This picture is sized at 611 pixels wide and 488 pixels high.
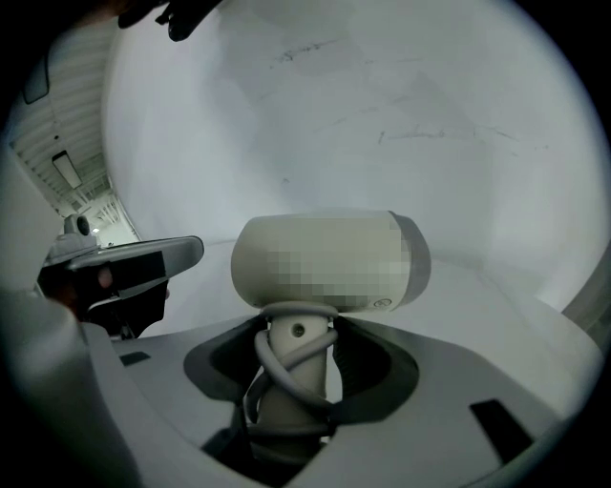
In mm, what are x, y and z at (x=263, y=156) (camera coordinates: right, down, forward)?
(-73, -151, 222)

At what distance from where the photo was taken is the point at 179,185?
0.36 metres

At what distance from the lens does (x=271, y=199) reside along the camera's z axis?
0.27 m

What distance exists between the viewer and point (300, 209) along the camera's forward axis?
0.856ft

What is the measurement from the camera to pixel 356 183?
196 millimetres

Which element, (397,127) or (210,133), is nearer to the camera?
(397,127)

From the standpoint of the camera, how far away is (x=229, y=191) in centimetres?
30.0

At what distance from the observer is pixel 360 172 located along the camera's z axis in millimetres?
184

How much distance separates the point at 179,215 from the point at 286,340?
1.899 feet

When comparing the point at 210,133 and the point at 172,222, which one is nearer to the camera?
the point at 210,133

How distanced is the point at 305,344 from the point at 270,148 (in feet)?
0.85

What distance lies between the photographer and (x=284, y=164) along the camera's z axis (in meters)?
0.22

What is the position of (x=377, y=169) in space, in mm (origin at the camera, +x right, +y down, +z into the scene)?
(98, -102, 172)

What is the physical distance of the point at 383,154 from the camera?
158mm

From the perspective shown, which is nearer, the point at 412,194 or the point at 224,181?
the point at 412,194

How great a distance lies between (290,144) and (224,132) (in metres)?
0.14

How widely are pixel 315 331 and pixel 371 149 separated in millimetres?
209

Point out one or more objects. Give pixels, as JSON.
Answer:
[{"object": "barrel", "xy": [314, 238]}, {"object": "grey cord", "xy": [285, 355]}]
